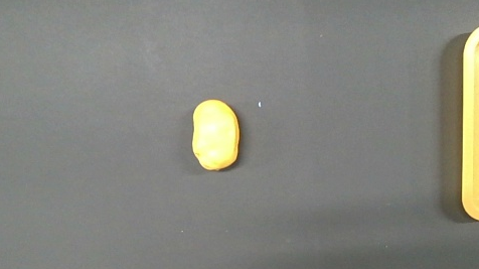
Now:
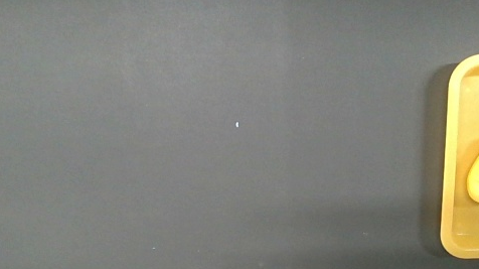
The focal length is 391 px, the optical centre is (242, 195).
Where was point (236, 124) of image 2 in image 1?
[259, 104]
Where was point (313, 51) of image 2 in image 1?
[330, 29]
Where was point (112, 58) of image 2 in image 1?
[134, 46]
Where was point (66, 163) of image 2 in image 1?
[93, 152]
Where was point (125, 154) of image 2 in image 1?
[150, 140]
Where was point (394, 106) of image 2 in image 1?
[411, 78]
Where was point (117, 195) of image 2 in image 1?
[144, 181]
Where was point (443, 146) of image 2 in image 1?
[459, 115]
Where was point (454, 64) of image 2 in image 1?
[467, 34]
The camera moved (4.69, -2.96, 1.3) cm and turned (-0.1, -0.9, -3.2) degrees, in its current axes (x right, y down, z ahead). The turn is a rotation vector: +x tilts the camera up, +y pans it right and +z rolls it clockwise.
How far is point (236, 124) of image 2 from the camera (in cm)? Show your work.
Same point in image 1: (259, 104)
Lens distortion: small
With the camera's turn undone = (259, 104) rotated by (0.1, 0.9, 3.2) degrees = (270, 104)
Parallax in x = 270 - 236 = 34 px
Pixels from centre = 270 - 242 = 28 px
Depth = (focal length · move right - pixels from centre · move ahead) / parallax = (391 · 4.69 - 28 · 1.3) / 34 = (1833.79 - 36.4) / 34 = 1797.39 / 34 = 52.9 cm
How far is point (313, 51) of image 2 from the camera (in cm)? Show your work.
Same point in image 1: (330, 29)
Lens distortion: small
With the camera's turn undone = (330, 29) rotated by (0.1, 0.9, 3.2) degrees = (346, 33)
Parallax in x = 346 - 313 = 33 px
Pixels from centre = 346 - 242 = 104 px
Depth = (focal length · move right - pixels from centre · move ahead) / parallax = (391 · 4.69 - 104 · 1.3) / 33 = (1833.79 - 135.2) / 33 = 1698.59 / 33 = 51.5 cm
